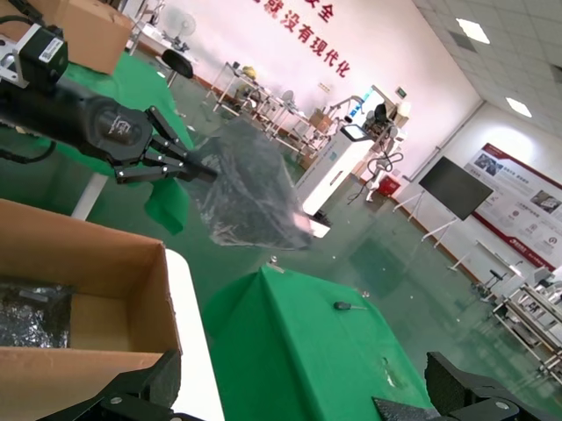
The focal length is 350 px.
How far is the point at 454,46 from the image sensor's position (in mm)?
7620

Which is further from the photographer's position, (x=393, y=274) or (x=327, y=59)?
(x=327, y=59)

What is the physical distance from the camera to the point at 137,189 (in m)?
2.48

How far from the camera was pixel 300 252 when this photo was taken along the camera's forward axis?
3.39 metres

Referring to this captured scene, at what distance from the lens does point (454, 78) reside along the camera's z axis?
869.1 centimetres

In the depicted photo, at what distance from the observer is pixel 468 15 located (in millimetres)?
5938

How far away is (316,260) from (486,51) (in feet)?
20.04

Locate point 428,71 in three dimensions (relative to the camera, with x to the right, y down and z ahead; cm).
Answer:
(353.7, -344.6, 831.5)

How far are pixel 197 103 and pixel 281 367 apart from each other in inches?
207.42

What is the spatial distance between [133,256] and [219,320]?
757mm

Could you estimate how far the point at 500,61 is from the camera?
665.3 cm

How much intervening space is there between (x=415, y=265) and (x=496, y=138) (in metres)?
4.94

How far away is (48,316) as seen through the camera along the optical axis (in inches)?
21.66

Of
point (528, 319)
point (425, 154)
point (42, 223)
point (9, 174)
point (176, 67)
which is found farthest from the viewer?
point (425, 154)

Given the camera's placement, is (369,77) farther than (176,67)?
Yes

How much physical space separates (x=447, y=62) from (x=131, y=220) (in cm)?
876.3

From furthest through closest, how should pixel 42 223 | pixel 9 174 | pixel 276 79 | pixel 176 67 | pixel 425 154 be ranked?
1. pixel 425 154
2. pixel 276 79
3. pixel 176 67
4. pixel 9 174
5. pixel 42 223

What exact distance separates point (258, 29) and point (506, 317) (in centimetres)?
722.7

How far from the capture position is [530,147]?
7.96 metres

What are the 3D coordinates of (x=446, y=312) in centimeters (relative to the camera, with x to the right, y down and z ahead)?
(230.9, 141.2, 482.1)

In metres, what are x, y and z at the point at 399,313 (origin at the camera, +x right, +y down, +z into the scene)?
(1.255, 1.090, 3.700)

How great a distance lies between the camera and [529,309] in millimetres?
6283

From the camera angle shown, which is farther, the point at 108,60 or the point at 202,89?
the point at 202,89
